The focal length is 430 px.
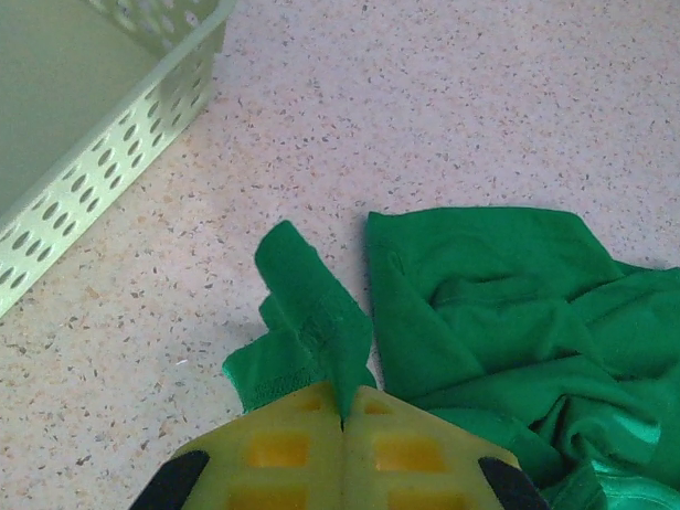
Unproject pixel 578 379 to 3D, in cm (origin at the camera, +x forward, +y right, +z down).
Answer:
(25.4, 14.1, 7.3)

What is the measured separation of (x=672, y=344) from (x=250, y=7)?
0.37m

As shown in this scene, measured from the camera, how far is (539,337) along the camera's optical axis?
267 millimetres

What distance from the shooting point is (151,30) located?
222 millimetres

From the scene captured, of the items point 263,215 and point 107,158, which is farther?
point 263,215

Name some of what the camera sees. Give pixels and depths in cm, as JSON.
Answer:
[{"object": "t-shirt", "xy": [315, 318], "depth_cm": 8.6}]

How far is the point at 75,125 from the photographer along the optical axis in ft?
0.73

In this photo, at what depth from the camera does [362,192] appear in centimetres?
26.9

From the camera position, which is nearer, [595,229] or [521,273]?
[521,273]

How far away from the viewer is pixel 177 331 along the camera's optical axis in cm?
22.0

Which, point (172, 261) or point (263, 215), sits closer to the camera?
point (172, 261)

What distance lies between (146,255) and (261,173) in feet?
0.26

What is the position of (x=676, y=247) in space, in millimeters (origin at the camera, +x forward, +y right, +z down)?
(346, 272, -6)

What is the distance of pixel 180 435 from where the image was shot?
0.21 metres

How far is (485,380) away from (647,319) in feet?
0.47

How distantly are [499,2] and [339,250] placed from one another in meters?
0.25

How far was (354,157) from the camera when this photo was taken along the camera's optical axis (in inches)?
10.74

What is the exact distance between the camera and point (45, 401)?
196mm
